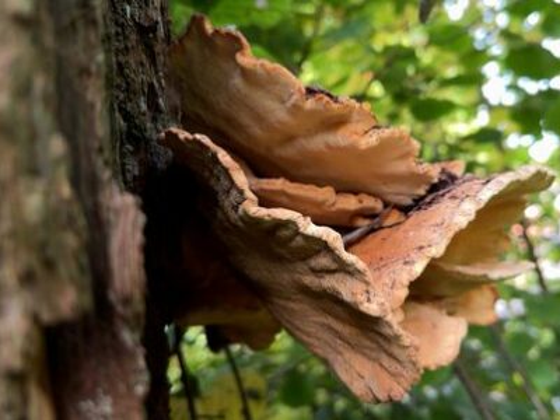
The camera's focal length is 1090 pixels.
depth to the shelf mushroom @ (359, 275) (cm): 60.2
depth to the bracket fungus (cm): 71.1
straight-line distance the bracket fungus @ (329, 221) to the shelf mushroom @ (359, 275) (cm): 11.4
